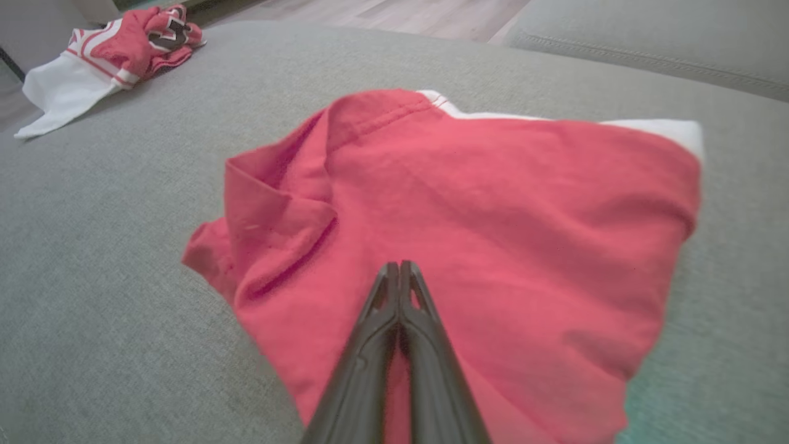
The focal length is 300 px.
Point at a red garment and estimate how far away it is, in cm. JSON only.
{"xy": [492, 197], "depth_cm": 10.9}
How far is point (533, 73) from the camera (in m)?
0.242
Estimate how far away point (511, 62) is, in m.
0.260
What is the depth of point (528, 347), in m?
0.088
